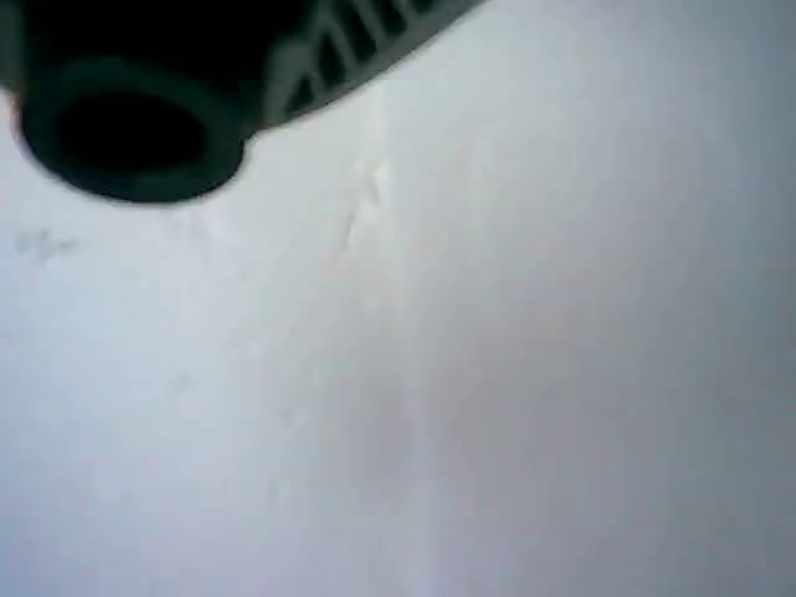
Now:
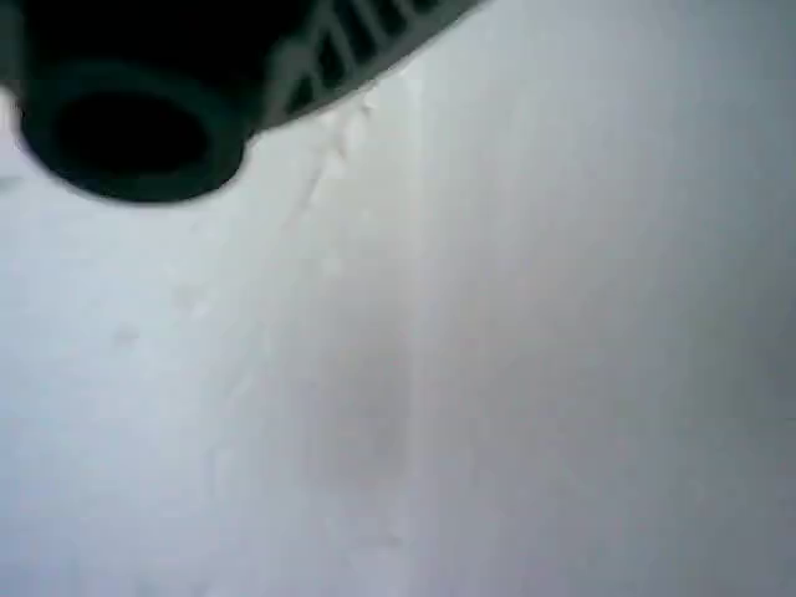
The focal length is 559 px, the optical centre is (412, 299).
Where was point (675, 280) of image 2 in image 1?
[633, 251]
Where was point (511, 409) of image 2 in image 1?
[488, 383]
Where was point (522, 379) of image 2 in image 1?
[496, 354]
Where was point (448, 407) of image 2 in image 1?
[428, 384]
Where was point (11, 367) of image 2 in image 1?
[16, 375]
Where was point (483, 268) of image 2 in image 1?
[452, 252]
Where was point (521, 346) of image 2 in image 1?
[493, 323]
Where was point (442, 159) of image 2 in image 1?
[406, 153]
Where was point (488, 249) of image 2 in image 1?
[455, 234]
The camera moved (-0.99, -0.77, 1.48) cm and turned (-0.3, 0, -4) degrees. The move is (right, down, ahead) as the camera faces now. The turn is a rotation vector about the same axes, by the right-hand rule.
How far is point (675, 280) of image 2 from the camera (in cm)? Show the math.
In image 1: (633, 251)
Lens distortion: small
With the camera's turn undone = (633, 251) rotated by (0.3, 0, 4) degrees = (636, 264)
Disparity in x = 636 - 675 = -39 px
Pixels from centre = 636 - 412 = 224 px
Depth = (focal length · move right - pixels from centre · move ahead) / disparity = (559 · (-0.99) - 224 · 1.48) / (-39) = (-553.41 - 331.52) / (-39) = -884.93 / (-39) = 22.7 cm
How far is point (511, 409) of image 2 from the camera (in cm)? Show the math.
In image 1: (488, 383)
Lens distortion: small
With the camera's turn undone = (488, 383) rotated by (0.3, 0, 4) degrees = (482, 385)
Disparity in x = 482 - 511 = -29 px
Pixels from centre = 482 - 412 = 70 px
Depth = (focal length · move right - pixels from centre · move ahead) / disparity = (559 · (-0.99) - 70 · 1.48) / (-29) = (-553.41 - 103.6) / (-29) = -657.01 / (-29) = 22.7 cm
